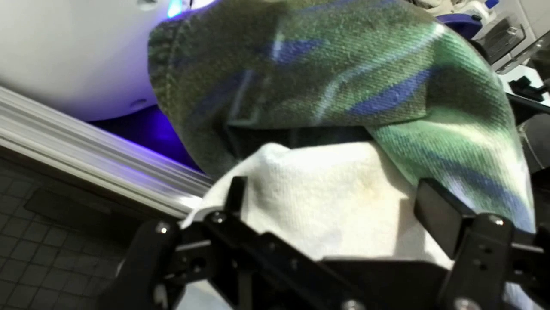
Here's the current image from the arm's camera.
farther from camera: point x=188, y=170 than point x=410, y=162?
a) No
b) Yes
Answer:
b
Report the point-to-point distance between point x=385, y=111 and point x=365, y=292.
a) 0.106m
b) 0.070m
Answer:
a
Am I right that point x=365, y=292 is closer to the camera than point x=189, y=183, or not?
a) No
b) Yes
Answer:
b
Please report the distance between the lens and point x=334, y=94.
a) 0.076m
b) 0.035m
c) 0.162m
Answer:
c
